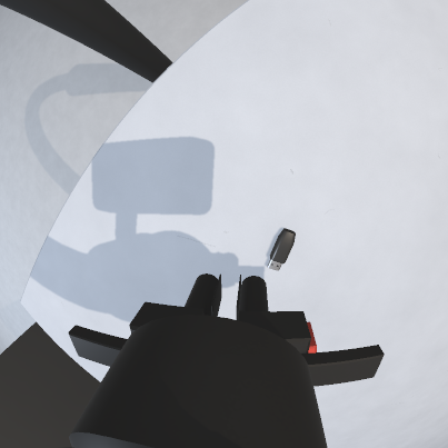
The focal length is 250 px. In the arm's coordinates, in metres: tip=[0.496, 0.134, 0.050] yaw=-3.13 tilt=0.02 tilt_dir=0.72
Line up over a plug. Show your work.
Plug: pixel (281, 249)
Going straight down, the gripper lands at: (237, 252)
Error right in the picture ≈ 0.027 m
Error up in the picture ≈ 0.006 m
Picture right, in the arm's axes = (cos(yaw), sin(yaw)) = (cos(-3.13), sin(-3.13)) = (-1.000, -0.012)
Picture up, in the arm's axes = (-sin(yaw), cos(yaw)) = (0.012, -1.000)
Move = error right × picture right + error up × picture up = 0.027 × (-1.000, -0.012) + 0.006 × (0.012, -1.000) = (-0.027, -0.006) m
Goal = tip + move = (0.496, 0.134) + (-0.027, -0.006) = (0.469, 0.128) m
Length of the move = √((-0.027)² + (-0.006)²) = 0.028 m
Already lined up (within 0.02 m)? 0.028 ≥ 0.02, so no
